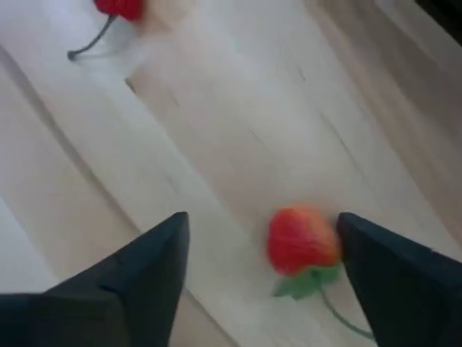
| grip width for the red strawberry @ (304, 247) | 0.9 inches |
